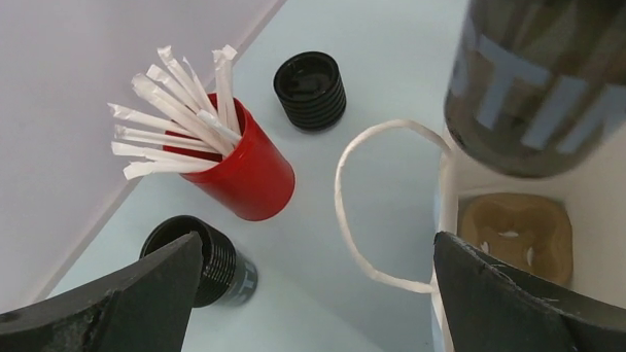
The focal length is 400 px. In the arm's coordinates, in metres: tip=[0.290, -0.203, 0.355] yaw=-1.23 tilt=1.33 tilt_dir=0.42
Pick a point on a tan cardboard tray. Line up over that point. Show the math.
Tan cardboard tray: at (513, 237)
Where the gripper would land: (408, 336)
Error right in the picture ≈ 0.126 m
Error up in the picture ≈ 0.098 m
Picture right, in the arm's axes = (cos(yaw), sin(yaw)) = (cos(-1.23), sin(-1.23)) = (0.334, -0.942)
Picture up, in the arm's axes = (-sin(yaw), cos(yaw)) = (0.942, 0.334)
Move = error right * picture right + error up * picture up = 0.126 * (0.334, -0.942) + 0.098 * (0.942, 0.334) = (0.134, -0.086) m
New position = tip + move = (0.290, -0.203) + (0.134, -0.086) = (0.424, -0.289) m
Distance to move = sqrt(0.134^2 + (-0.086)^2) = 0.159 m
Lined up before the move (within 0.02 m)? 0.159 >= 0.02, so no
